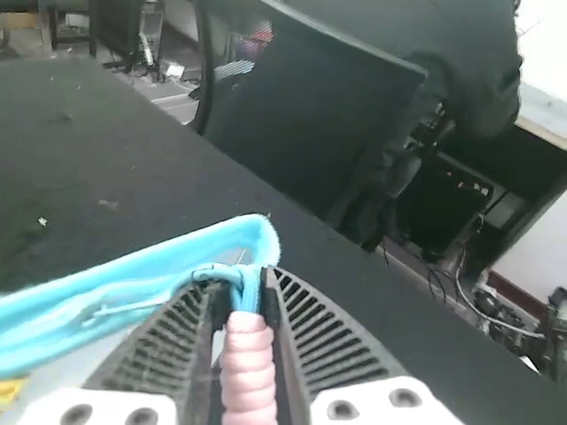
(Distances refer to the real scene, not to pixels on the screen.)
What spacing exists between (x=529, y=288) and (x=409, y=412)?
1.71 m

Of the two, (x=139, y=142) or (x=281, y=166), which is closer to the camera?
(x=139, y=142)

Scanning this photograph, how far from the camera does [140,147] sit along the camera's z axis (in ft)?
1.68

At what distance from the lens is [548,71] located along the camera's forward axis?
1.31m

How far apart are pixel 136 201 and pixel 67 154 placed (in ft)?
0.35

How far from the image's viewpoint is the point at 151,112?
23.04 inches

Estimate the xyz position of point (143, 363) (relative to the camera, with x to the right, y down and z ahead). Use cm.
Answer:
(-3.2, 3.3, 8.7)

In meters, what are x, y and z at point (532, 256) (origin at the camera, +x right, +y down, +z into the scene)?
(0.885, 0.159, 1.466)

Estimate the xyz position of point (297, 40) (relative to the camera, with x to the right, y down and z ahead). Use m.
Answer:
(0.010, -0.256, 0.595)

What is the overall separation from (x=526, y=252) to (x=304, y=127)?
120.0 cm

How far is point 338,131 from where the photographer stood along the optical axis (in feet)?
2.14

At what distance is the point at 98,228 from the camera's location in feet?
1.29

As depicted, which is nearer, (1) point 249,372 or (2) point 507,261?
(1) point 249,372

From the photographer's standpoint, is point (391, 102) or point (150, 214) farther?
point (391, 102)

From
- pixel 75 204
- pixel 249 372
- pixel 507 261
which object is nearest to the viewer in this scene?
pixel 249 372

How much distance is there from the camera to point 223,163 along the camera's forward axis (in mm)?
540

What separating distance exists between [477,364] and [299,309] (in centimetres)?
37.2

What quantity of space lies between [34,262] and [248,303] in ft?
1.00

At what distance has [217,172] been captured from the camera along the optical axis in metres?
0.52

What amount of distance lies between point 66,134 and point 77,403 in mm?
498

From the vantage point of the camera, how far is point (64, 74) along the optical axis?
0.59 meters

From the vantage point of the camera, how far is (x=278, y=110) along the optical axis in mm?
680

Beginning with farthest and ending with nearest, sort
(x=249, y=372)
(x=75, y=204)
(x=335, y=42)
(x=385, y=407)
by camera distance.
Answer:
(x=335, y=42)
(x=75, y=204)
(x=249, y=372)
(x=385, y=407)
